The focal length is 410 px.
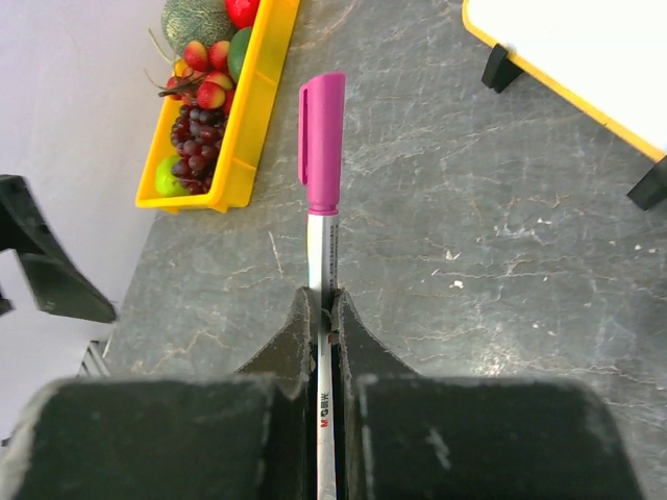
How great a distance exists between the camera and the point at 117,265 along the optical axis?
2.597 feet

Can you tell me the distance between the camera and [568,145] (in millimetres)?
289

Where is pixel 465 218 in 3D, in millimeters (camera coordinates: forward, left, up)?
(329, -108, 26)

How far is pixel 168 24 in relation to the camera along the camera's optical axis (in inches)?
23.71

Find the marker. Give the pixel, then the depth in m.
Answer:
(321, 146), 0.124 m

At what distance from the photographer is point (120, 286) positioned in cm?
80.8

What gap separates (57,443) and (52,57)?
80.6 centimetres

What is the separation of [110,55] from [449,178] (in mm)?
649

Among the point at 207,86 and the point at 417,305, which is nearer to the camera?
the point at 417,305

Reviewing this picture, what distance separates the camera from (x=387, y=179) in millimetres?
394

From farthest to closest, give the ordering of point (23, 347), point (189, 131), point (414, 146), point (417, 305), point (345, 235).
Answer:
1. point (23, 347)
2. point (189, 131)
3. point (345, 235)
4. point (414, 146)
5. point (417, 305)

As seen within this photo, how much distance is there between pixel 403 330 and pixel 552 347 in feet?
0.37

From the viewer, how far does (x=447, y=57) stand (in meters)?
0.38

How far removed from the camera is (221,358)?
499mm

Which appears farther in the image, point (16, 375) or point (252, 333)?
point (16, 375)

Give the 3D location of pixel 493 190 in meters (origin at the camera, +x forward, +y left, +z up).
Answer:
(0.319, -0.127, 0.047)

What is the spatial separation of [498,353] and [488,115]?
193mm

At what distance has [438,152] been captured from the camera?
0.36m
